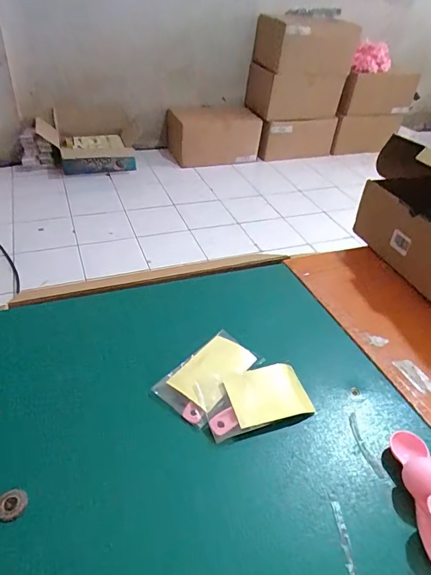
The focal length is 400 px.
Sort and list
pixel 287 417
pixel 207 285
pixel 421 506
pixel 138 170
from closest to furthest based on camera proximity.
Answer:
pixel 421 506 → pixel 287 417 → pixel 207 285 → pixel 138 170

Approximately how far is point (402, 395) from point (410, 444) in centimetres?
7.2

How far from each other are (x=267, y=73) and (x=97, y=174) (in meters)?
1.243

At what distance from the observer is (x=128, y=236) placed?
2.214 meters

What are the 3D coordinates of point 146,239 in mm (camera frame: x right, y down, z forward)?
(-387, -265, 2237)

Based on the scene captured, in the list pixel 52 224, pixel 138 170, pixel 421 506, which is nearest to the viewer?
pixel 421 506

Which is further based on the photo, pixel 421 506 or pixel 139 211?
pixel 139 211

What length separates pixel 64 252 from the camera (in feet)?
6.910

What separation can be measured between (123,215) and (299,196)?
116.4 centimetres

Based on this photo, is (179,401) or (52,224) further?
(52,224)

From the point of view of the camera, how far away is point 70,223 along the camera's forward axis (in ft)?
7.349

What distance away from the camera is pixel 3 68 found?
7.484 ft

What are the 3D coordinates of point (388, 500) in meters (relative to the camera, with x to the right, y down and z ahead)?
(0.160, 0.196, 0.371)

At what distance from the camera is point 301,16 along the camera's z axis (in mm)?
2344

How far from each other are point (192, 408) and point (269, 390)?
0.276 feet

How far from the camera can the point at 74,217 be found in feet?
7.534

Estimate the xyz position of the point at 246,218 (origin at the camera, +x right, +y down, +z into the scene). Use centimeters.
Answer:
(19.2, -42.9, 247.9)

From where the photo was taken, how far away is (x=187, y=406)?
0.422 meters

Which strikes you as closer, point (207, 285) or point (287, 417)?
point (287, 417)

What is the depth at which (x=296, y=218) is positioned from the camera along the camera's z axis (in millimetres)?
2501

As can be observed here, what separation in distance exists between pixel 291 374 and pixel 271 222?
206.7cm

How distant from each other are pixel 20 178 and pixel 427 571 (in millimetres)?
2793

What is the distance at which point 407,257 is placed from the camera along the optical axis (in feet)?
2.033
